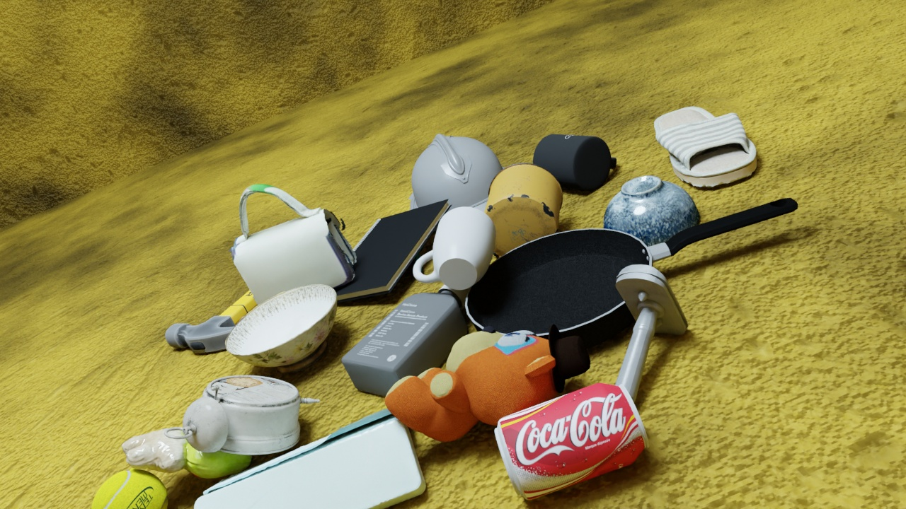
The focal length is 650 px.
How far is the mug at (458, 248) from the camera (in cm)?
75.4
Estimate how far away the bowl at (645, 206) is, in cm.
78.7
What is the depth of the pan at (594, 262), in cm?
69.5
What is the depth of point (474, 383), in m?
0.523
